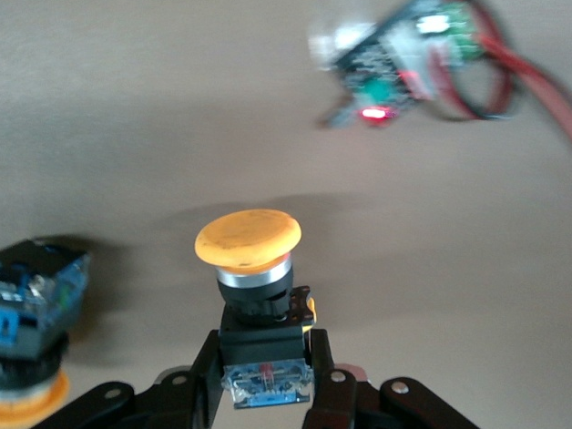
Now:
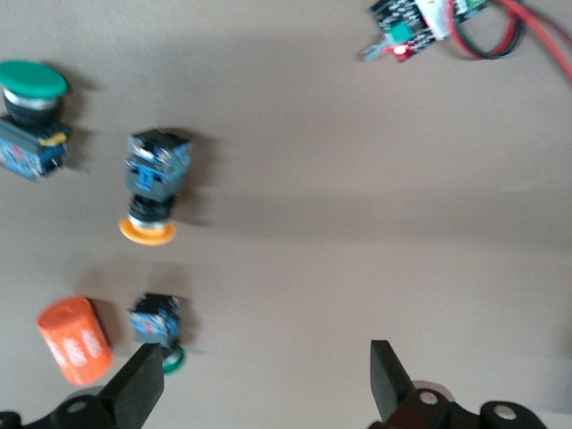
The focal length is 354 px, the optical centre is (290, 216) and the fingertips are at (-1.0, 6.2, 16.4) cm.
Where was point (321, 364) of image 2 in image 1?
out of view
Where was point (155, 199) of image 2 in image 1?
[25, 356]
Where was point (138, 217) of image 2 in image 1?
[0, 385]
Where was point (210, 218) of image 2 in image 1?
[125, 354]
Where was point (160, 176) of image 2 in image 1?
[34, 319]
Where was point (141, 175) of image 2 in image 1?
out of view
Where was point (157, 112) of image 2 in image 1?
[30, 216]
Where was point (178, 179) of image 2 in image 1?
[70, 312]
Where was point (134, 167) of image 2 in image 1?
out of view
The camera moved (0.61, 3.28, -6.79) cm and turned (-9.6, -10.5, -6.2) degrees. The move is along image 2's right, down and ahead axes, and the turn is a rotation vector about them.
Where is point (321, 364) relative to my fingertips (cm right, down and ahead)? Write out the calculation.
Same point in image 1: out of view, so can't triangulate
Estimated depth: about 34.6 cm
Right of the camera: about 3.1 cm
Down from the camera: about 14.6 cm
Offset = (right, down, depth) - fingertips = (3.1, 14.6, 34.6) - (-1.0, 6.2, 16.4) = (4.1, 8.4, 18.2) cm
Between the fingers? no
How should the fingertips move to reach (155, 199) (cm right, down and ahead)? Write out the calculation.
Same point in image 1: (25, 356)
Lens distortion: small
Corrected for the turn = (25, 356) rotated by (9.6, 10.5, 6.2) degrees = (115, 259)
Disparity in y = 259 - 199 = 60 px
Pixels from centre = 259 - 216 = 43 px
Depth = (focal length * move down - pixels from centre * move ahead) / disparity = (354 * 3.28 - 43 * (-6.79)) / 60 = (1161.12 - (-291.97)) / 60 = 1453.09 / 60 = 24.2 cm
Right of the camera = (x - centre x) * depth / focal length = (155 - 290) * 24.2 / 354 = -9.2 cm
Down from the camera = (y - centre y) * depth / focal length = (199 - 216) * 24.2 / 354 = -1.2 cm
Offset = (right, down, depth) - fingertips = (-9.2, -1.2, 24.2) - (-1.0, 6.2, 16.4) = (-8.2, -7.4, 7.8) cm
Between the fingers? no
